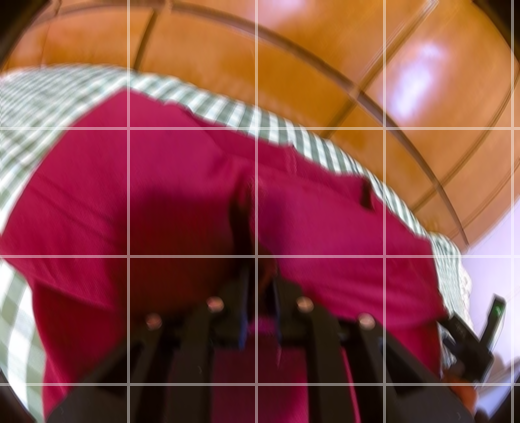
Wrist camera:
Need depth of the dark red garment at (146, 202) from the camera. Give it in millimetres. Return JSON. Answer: {"estimate_mm": 89}
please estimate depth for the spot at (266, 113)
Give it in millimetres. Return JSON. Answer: {"estimate_mm": 299}
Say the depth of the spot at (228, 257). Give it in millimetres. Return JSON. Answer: {"estimate_mm": 106}
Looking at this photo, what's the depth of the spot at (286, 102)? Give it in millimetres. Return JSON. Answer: {"estimate_mm": 310}
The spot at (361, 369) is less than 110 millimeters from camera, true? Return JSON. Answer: {"estimate": true}
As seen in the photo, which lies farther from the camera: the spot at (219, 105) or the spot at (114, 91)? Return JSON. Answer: {"estimate": "spot at (219, 105)"}
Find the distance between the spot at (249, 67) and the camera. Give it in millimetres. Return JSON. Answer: {"estimate_mm": 265}
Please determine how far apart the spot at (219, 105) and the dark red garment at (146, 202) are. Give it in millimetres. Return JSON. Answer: {"estimate_mm": 207}
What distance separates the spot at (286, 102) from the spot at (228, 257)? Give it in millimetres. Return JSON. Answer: {"estimate_mm": 309}
